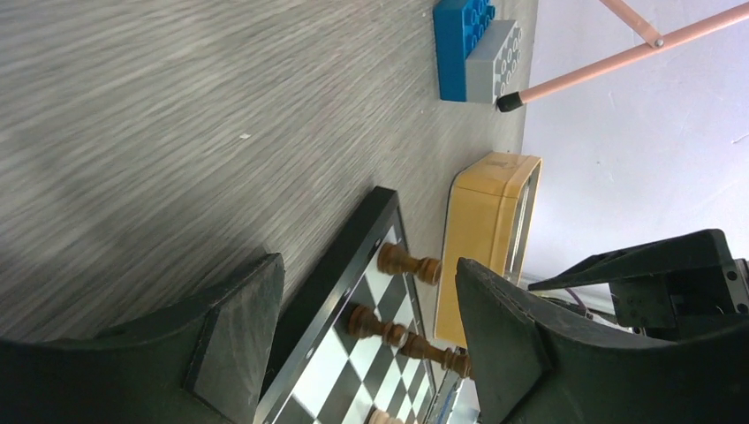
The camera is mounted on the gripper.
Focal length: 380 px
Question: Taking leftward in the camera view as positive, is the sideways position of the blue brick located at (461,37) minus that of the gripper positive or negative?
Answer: negative

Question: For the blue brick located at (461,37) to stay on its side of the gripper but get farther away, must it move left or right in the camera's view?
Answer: right

